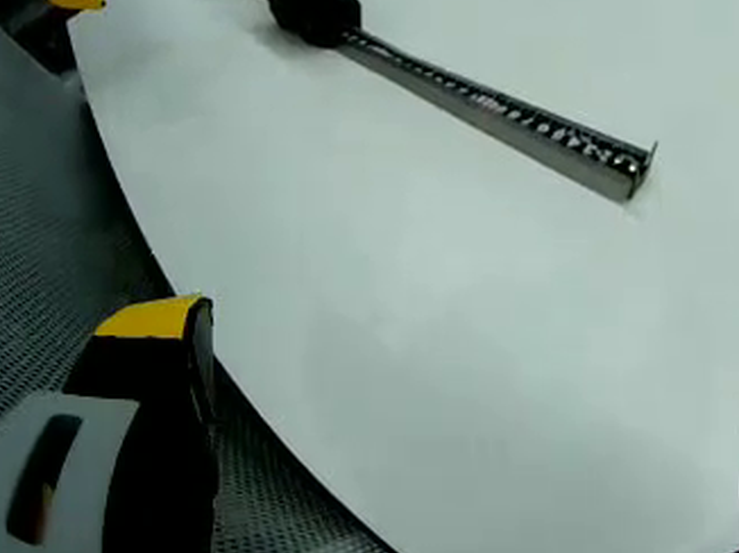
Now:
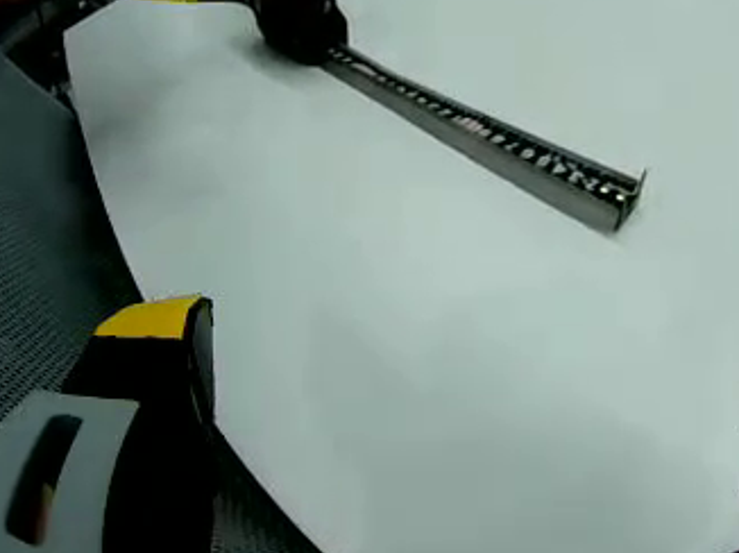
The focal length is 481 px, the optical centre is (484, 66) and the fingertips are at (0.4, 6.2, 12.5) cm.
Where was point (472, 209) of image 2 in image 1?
[491, 181]
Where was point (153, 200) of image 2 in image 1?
[169, 179]
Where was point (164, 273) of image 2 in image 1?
[184, 252]
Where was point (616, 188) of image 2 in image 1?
[628, 159]
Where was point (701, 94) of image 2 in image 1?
[705, 75]
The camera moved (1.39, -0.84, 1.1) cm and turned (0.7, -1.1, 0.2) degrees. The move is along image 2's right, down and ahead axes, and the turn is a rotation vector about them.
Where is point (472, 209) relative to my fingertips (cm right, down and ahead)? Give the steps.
In image 1: (491, 181)
Lens distortion: small
With the camera's turn undone = (491, 181) rotated by (-0.7, 1.1, -0.2) degrees = (501, 187)
Shift in x = 501 - 472 = 29 px
Pixels from centre = 501 - 484 = 17 px
Depth = (focal length * move right - pixels from centre * move ahead) / shift = (481 * 1.39 - 17 * 1.1) / 29 = (668.59 - 18.7) / 29 = 649.89 / 29 = 22.4 cm
Right of the camera: about -0.6 cm
Down from the camera: about 6.9 cm
Offset = (right, down, depth) - fingertips = (-0.6, 6.9, 22.4) - (0.4, 6.2, 12.5) = (-1.0, 0.7, 9.9) cm
Would the fingertips close on that exact spot? no
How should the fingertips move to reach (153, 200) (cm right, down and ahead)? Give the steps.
In image 1: (169, 179)
Lens distortion: too large to triangulate
Estimated depth: about 23.0 cm
Right of the camera: about -19.8 cm
Down from the camera: about 8.0 cm
Offset = (right, down, depth) - fingertips = (-19.8, 8.0, 23.0) - (0.4, 6.2, 12.5) = (-20.2, 1.8, 10.5) cm
Would the fingertips close on that exact spot? no
